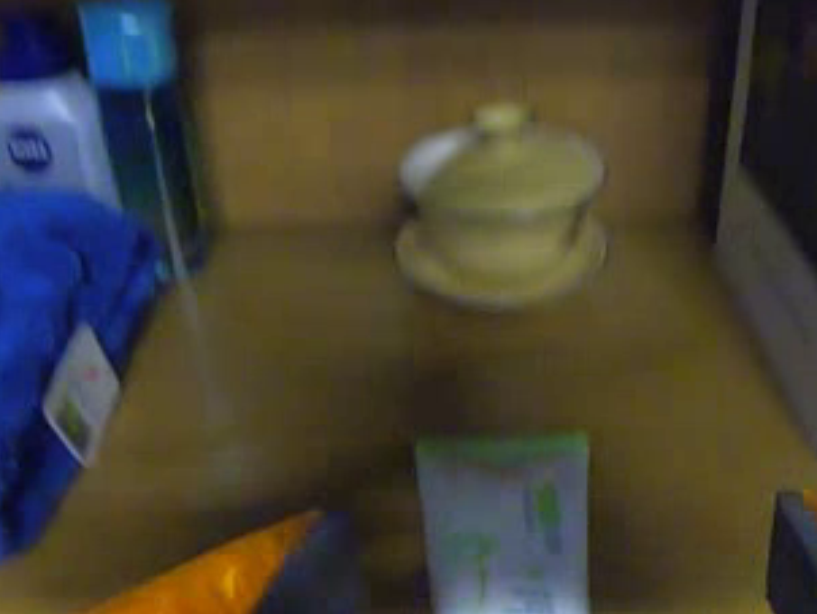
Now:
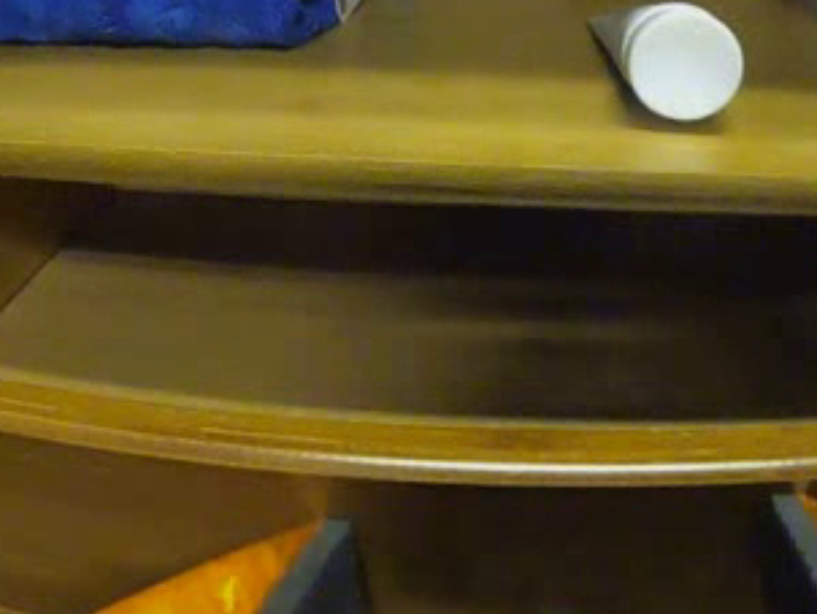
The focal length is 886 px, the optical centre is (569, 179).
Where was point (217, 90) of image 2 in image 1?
out of view
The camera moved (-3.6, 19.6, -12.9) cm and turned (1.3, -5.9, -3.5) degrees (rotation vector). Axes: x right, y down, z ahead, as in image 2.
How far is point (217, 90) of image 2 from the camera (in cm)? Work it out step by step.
Same point in image 1: out of view, so can't triangulate
Depth by eye ≈ 29.9 cm
